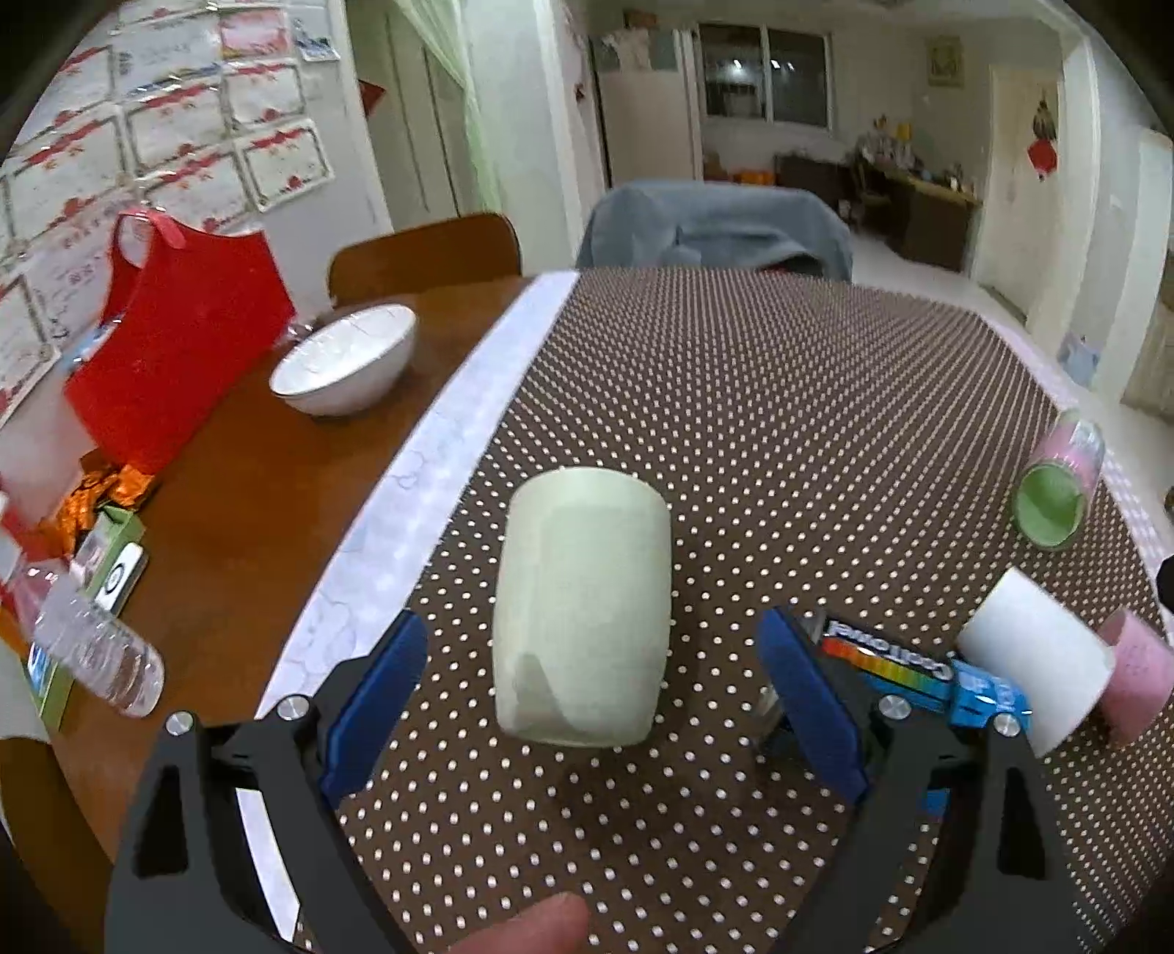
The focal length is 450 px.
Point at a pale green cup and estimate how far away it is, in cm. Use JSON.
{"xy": [584, 606], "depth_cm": 15.8}
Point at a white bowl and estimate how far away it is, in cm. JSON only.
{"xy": [345, 360], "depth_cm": 44.6}
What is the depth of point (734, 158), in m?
3.523
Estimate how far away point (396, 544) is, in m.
0.275
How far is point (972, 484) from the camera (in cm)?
25.1
